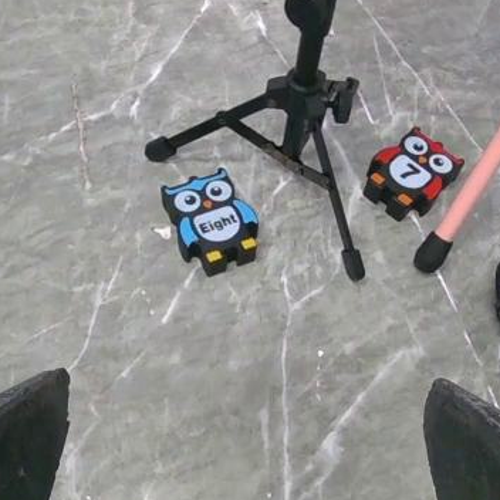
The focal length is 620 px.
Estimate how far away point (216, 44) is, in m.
0.51
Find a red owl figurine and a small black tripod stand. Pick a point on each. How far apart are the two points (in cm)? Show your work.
Red owl figurine: at (415, 166), depth ≈ 44.8 cm
Small black tripod stand: at (303, 93), depth ≈ 38.0 cm
Gap across the image ≈ 9.1 cm
Depth gap = 44.8 - 38.0 = 6.8 cm
Distance = √(gap across the image² + depth gap²) = √(9.1² + 6.8²) = 11.4 cm
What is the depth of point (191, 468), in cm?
35.6
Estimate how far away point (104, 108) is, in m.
0.47
